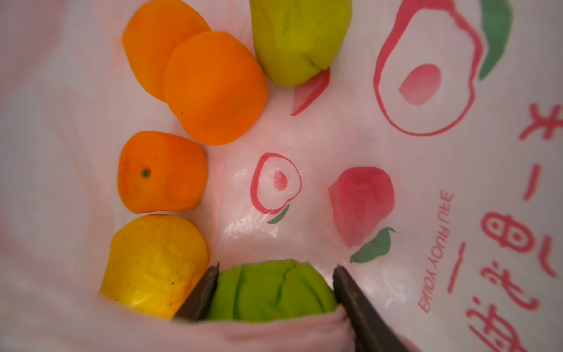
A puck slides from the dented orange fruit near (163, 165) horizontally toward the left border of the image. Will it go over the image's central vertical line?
No.

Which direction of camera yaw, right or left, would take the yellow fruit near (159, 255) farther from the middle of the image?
Right.

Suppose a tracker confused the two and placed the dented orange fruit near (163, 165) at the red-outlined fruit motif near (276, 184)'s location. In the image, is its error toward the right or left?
Right.

